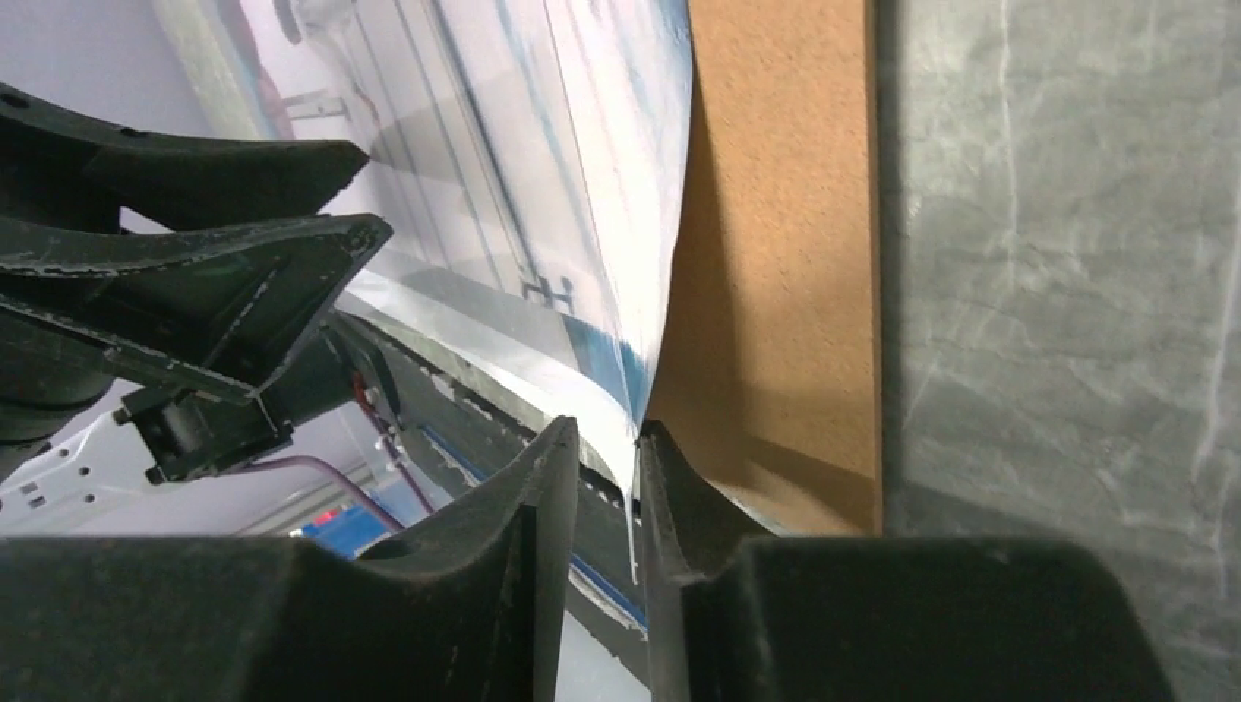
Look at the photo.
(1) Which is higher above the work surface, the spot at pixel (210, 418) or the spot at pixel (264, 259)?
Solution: The spot at pixel (210, 418)
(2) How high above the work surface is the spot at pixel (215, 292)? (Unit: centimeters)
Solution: 8.0 cm
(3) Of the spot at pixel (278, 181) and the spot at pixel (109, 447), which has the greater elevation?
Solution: The spot at pixel (109, 447)
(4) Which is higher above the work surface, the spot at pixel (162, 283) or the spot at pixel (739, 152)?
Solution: The spot at pixel (162, 283)
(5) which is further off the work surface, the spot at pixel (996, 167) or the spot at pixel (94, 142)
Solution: The spot at pixel (94, 142)
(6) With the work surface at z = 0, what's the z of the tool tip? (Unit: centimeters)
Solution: 2.5 cm
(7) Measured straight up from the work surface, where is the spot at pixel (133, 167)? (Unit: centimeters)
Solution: 8.3 cm
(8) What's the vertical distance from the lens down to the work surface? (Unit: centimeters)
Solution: 8.7 cm
